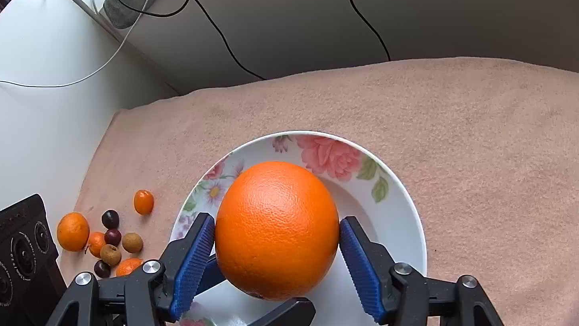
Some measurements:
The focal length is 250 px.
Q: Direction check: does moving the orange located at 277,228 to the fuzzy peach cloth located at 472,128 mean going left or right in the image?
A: Right.
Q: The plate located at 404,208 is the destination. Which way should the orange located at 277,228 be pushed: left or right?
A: Right.
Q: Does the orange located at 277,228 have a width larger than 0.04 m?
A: Yes.
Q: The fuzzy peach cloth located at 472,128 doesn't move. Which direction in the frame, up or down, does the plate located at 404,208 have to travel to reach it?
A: Up.
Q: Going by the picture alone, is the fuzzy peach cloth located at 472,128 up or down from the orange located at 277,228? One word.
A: Up.
